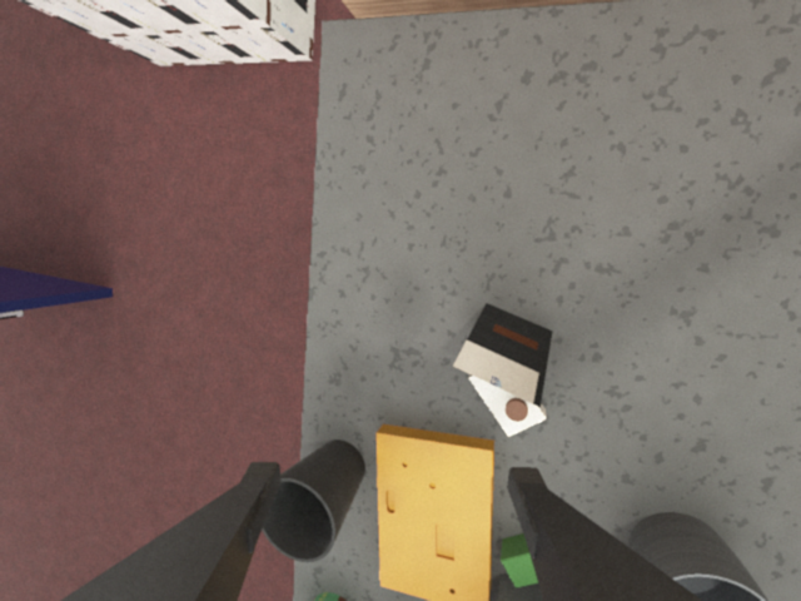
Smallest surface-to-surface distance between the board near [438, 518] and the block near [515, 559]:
0.4 inches
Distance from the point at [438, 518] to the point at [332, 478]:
4.5 inches
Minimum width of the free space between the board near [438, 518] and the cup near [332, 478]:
0.8 inches
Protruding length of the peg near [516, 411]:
0.3 inches
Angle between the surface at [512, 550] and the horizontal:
89 degrees
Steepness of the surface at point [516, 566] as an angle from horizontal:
0 degrees
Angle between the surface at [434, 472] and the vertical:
90 degrees
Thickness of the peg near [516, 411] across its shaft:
0.7 inches
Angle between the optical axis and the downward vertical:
21 degrees
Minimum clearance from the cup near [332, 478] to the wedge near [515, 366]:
6.8 inches
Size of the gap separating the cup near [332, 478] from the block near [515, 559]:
5.8 inches
